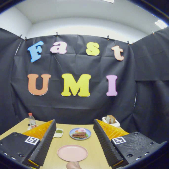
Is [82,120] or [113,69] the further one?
[113,69]

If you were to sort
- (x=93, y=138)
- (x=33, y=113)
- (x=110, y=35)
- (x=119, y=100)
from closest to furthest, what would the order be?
(x=93, y=138)
(x=33, y=113)
(x=119, y=100)
(x=110, y=35)

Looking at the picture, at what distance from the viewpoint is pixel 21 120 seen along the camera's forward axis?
73.8cm

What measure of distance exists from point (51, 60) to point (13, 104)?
2.883 ft

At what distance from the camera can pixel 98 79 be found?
99.4cm

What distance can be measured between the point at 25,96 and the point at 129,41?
2.04m

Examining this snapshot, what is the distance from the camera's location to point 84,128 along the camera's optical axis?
675 mm

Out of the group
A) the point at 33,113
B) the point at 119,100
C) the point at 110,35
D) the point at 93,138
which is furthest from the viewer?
the point at 110,35

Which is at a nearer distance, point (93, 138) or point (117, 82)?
point (93, 138)

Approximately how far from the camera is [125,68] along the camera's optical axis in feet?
3.42

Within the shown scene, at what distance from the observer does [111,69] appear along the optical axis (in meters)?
1.03

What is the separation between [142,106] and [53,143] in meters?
1.16

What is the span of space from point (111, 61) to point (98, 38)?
0.49 metres

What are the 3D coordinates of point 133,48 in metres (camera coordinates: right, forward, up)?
(0.856, 1.035, 0.703)

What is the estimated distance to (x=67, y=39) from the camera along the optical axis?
0.97m

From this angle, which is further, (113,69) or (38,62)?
(113,69)

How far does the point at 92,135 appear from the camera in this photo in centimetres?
59.2

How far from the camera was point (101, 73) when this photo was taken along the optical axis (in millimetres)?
1006

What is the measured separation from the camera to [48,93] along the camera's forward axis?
0.88m

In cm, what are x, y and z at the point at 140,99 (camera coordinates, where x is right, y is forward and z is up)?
(81.2, 91.6, -24.3)

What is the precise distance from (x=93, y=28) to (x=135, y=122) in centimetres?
189.4

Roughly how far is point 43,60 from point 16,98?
2.319ft

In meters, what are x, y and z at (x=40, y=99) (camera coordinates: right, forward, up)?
(-0.537, 0.848, -0.205)
